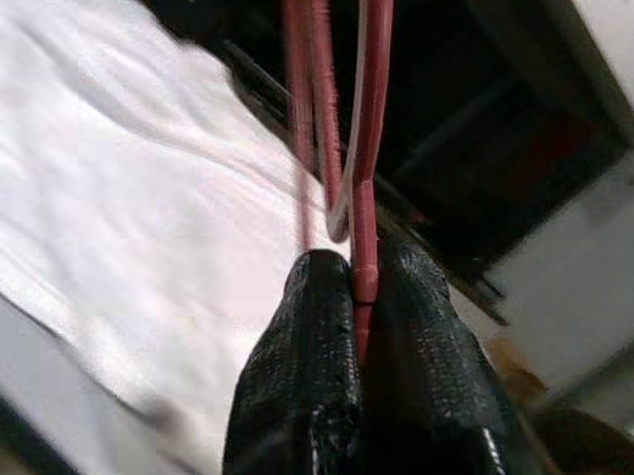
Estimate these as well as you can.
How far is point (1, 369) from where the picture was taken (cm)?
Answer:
16.9 cm.
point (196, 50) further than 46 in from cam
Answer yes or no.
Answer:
No.
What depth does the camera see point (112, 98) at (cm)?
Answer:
38.4 cm.
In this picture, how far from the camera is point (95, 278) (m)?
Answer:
0.233 m.
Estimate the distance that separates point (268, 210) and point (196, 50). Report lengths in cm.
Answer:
40.2 cm.
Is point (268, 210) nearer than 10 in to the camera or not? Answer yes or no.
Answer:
No.
